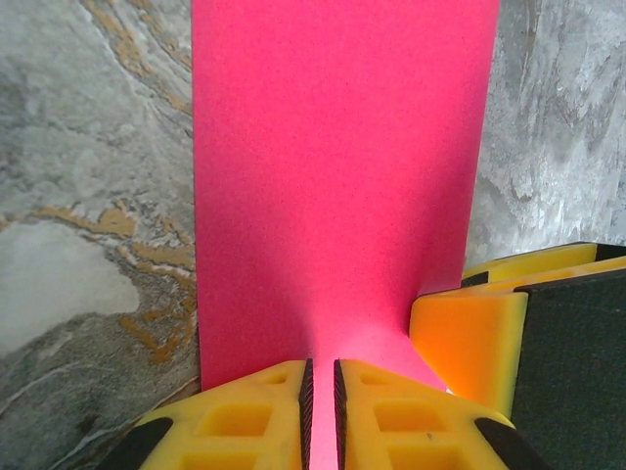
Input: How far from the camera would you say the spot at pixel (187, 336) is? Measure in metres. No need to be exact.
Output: 0.07 metres or so.
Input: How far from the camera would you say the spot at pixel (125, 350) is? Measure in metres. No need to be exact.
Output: 0.06 metres or so.
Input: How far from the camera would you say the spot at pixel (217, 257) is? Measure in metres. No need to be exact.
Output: 0.07 metres or so.
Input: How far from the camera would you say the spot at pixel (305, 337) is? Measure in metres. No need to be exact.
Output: 0.09 metres or so.
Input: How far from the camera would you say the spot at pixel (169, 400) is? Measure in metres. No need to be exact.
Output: 0.07 metres or so.
